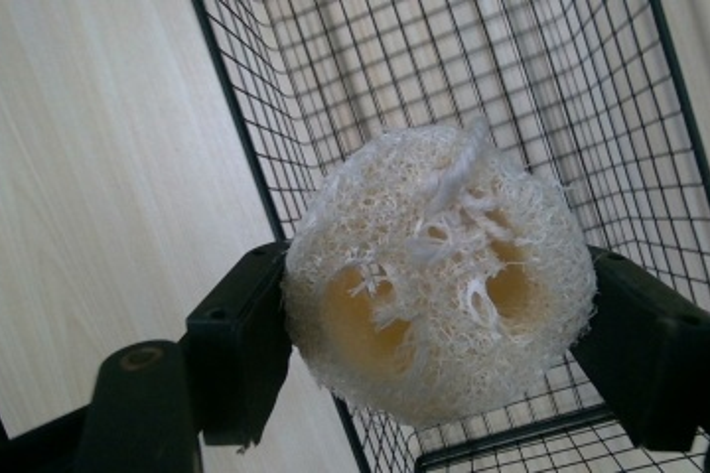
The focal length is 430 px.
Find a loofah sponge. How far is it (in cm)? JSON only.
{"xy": [438, 280], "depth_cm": 6.9}
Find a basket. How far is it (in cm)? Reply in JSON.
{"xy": [340, 71], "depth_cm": 22.5}
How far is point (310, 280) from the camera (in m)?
0.07
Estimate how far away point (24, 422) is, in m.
0.26
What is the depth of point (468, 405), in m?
0.07
